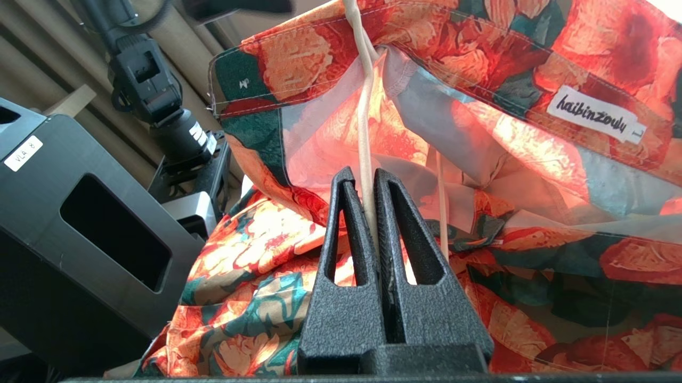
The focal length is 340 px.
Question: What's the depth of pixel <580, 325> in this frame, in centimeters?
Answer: Somewhere near 21.0 cm.

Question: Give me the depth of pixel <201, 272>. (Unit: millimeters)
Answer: Roughly 405 mm.

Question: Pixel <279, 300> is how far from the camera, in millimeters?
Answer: Pixel <279, 300> sits about 305 mm away.

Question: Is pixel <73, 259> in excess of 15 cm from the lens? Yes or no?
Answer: yes

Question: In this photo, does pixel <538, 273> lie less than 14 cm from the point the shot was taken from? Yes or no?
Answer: no

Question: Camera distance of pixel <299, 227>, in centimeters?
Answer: It's 37.4 cm away.

